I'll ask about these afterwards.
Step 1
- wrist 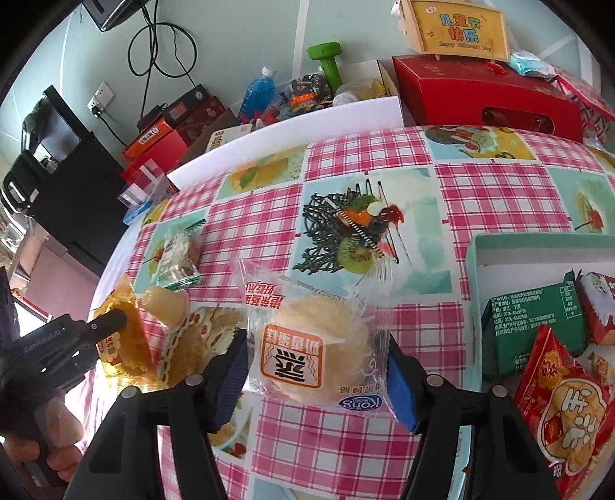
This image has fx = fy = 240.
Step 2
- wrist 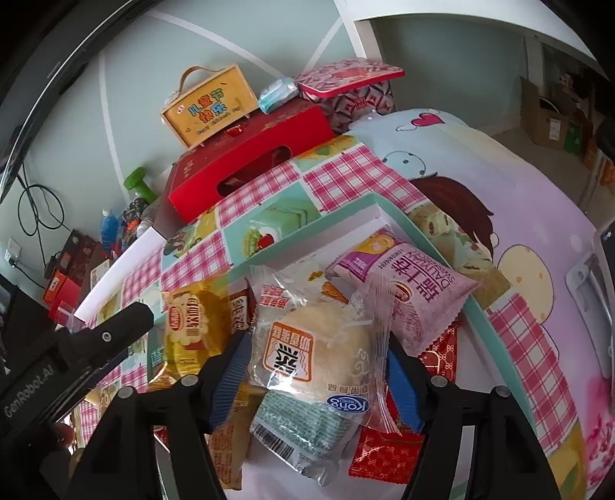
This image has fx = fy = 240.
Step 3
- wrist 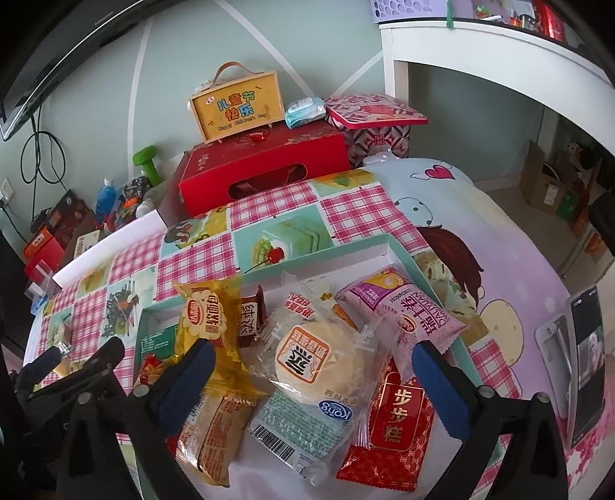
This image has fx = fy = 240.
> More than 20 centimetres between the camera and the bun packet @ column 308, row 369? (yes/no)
No.
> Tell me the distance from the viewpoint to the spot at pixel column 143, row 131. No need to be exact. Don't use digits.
Forty-four centimetres.
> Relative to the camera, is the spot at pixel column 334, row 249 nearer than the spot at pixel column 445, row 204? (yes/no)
Yes.
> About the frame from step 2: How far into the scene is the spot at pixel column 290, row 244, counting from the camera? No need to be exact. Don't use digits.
Twenty-two centimetres.
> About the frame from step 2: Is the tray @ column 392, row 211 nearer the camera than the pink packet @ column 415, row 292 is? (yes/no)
No.
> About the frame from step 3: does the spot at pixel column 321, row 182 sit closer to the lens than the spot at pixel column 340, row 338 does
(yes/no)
No.
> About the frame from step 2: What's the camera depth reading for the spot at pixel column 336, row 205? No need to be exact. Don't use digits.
Twenty-five centimetres.
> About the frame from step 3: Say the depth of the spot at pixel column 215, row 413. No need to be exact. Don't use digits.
Fourteen centimetres.
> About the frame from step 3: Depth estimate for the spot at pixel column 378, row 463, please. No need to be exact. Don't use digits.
Twelve centimetres.
